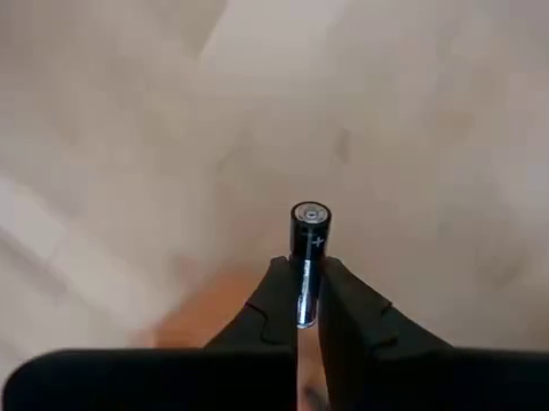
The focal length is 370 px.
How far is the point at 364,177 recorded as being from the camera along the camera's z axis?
20.2 centimetres

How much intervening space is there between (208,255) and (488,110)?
175 mm

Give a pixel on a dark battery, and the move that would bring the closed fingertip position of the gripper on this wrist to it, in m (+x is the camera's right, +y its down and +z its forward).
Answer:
(308, 233), offset (-0.002, -0.012, -0.017)

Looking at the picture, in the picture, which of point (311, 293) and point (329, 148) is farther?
point (329, 148)

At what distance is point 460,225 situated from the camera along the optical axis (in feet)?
0.66

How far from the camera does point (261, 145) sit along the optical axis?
0.682 feet

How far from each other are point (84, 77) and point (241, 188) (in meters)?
0.11

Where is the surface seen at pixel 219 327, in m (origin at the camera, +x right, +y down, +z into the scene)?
(-0.038, 0.083, 0.250)

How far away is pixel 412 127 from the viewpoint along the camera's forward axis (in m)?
0.19

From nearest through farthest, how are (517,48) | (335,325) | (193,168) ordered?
(335,325), (517,48), (193,168)

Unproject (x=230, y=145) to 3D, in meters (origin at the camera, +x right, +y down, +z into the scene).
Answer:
(-0.025, -0.034, 0.211)

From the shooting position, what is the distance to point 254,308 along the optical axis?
2.83 inches

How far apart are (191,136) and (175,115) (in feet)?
0.05

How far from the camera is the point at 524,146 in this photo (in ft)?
0.60

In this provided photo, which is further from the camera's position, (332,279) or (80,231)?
(80,231)

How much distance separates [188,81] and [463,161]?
0.502 feet

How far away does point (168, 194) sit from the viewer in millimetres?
228

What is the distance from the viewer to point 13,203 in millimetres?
253
